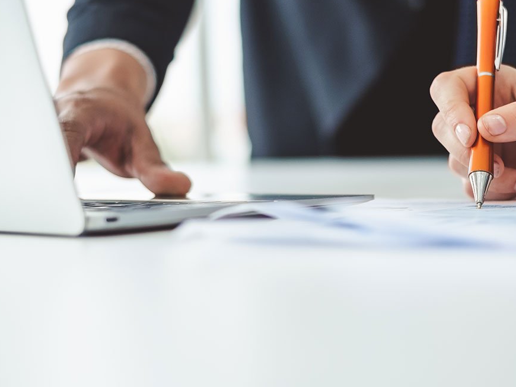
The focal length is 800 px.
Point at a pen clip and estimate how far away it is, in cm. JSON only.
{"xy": [500, 35], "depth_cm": 48.2}
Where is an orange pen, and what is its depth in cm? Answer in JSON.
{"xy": [486, 87], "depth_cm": 46.6}
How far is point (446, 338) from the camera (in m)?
0.254
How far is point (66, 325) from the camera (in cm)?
28.3
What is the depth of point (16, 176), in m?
0.350
